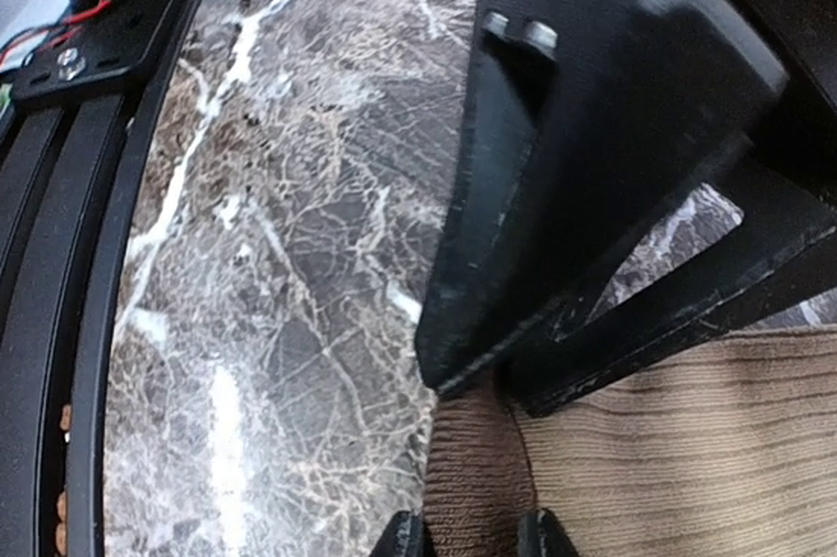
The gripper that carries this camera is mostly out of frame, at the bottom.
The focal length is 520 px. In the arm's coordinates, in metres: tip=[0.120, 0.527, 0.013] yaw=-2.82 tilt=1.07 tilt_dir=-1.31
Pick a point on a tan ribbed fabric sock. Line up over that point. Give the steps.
Tan ribbed fabric sock: pixel (764, 466)
Spot straight below the gripper: (473, 533)
Error right in the image ≈ 0.073 m
Error up in the image ≈ 0.011 m
Image right, in the arm's axes = (cos(yaw), sin(yaw)) = (cos(-2.82), sin(-2.82)) = (-0.949, -0.316)
Image up, in the arm's axes = (-sin(yaw), cos(yaw)) = (0.316, -0.949)
Move = error right × image right + error up × image up = 0.073 × (-0.949, -0.316) + 0.011 × (0.316, -0.949) = (-0.066, -0.034) m
Goal = tip + move = (0.120, 0.527) + (-0.066, -0.034) = (0.054, 0.493) m
Distance to move = √((-0.066)² + (-0.034)²) = 0.074 m
Already lined up (within 0.02 m)? 0.074 ≥ 0.02, so no
